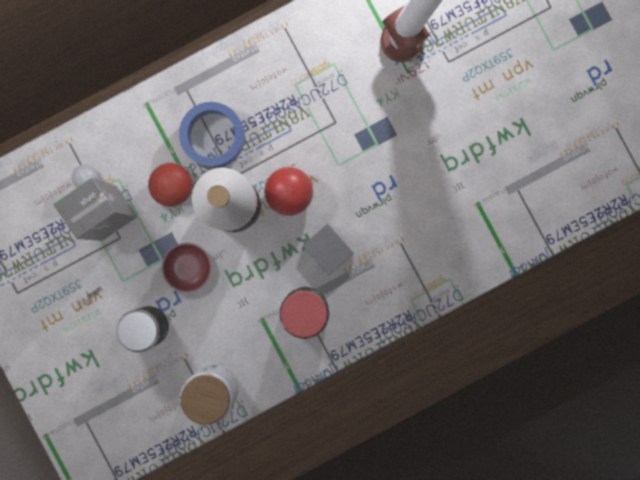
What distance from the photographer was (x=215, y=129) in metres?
1.85

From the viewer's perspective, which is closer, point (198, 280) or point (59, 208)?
point (59, 208)

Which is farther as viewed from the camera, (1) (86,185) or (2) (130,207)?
(2) (130,207)

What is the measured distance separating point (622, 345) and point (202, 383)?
0.92m

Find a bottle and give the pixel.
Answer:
(226, 201)

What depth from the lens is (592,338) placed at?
2422 mm

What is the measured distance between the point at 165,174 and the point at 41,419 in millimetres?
451

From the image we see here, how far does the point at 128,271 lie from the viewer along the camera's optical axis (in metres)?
1.84

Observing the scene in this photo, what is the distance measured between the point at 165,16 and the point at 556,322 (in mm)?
1139

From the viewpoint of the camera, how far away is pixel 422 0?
1.54 metres

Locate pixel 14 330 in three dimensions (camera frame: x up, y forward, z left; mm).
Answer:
(-147, 1842, 498)

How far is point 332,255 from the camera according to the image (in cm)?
181.9

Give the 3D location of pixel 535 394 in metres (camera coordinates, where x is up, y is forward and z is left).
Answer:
(-0.298, 2.180, -0.416)

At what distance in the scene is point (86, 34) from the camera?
7.138 ft

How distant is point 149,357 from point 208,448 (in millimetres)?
865

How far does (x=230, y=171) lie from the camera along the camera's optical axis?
1.60 metres

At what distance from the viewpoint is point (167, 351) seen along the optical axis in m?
1.84
